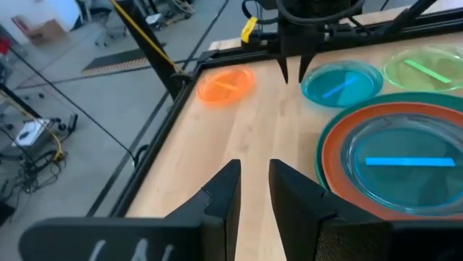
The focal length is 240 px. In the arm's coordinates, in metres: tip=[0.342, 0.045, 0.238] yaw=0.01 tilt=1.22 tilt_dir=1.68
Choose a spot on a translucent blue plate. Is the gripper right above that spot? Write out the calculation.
Translucent blue plate: at (409, 159)
Where the gripper would land: below the image
Offset right in the image: about 0.176 m
Offset up in the image: about 0.140 m
Image right, in the arm's axes = (cos(yaw), sin(yaw)) = (cos(0.01), sin(0.01)) = (1.000, 0.010)
Image up, in the arm's axes = (-sin(yaw), cos(yaw)) = (-0.010, 1.000)
Move = offset right * image right + offset up * image up = 0.176 * (1.000, 0.010) + 0.140 * (-0.010, 1.000) = (0.175, 0.142) m
New position = tip + move = (0.342, 0.045) + (0.175, 0.142) = (0.517, 0.187) m
Length of the move = sqrt(0.175^2 + 0.142^2) = 0.225 m
Lined up (within 0.02 m)? 0.225 >= 0.02, so no
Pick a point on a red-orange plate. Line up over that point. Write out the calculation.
Red-orange plate: at (337, 153)
Where the gripper would land: below the image
Offset right in the image: about 0.092 m
Offset up in the image: about 0.165 m
Image right, in the arm's axes = (cos(yaw), sin(yaw)) = (cos(0.01), sin(0.01)) = (1.000, 0.010)
Image up, in the arm's axes = (-sin(yaw), cos(yaw)) = (-0.010, 1.000)
Move = offset right * image right + offset up * image up = 0.092 * (1.000, 0.010) + 0.165 * (-0.010, 1.000) = (0.090, 0.166) m
New position = tip + move = (0.342, 0.045) + (0.090, 0.166) = (0.432, 0.211) m
Length of the move = sqrt(0.090^2 + 0.166^2) = 0.189 m
Lined up before the move (within 0.02 m)? 0.189 >= 0.02, so no
